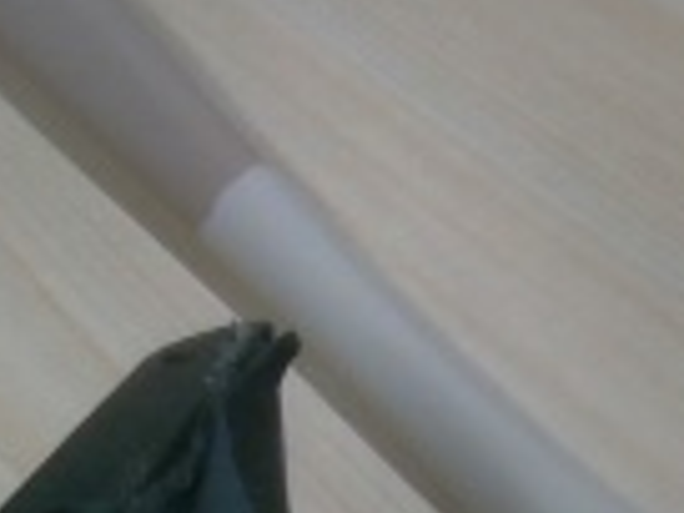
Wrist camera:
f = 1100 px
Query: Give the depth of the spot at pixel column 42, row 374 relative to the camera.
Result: Its depth is about 17.1 centimeters.
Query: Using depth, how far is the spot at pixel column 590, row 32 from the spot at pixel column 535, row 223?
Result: Best guess: 4.5 centimeters.
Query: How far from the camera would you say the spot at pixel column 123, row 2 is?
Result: Depth: 21.7 centimeters.
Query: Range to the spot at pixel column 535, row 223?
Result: Roughly 17.5 centimeters from the viewpoint.
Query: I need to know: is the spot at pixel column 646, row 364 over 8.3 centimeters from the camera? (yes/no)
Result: Yes.
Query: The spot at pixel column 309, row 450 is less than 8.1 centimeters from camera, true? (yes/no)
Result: No.
